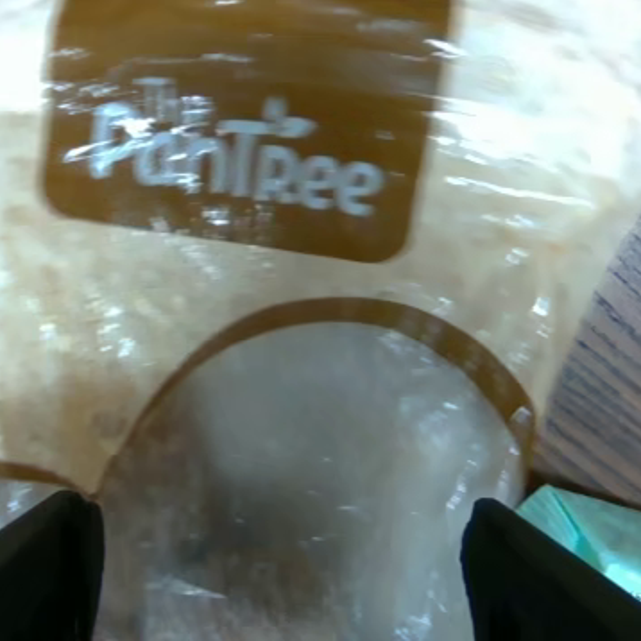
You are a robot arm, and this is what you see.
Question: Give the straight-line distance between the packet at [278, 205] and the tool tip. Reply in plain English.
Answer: The separation between the fingertips and the packet at [278, 205] measures 0.065 m.

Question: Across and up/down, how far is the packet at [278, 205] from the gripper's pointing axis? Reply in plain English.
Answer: The sideways and vertical offset from the gripper's axis to the packet at [278, 205] is 0.001 m right and 0.039 m up.

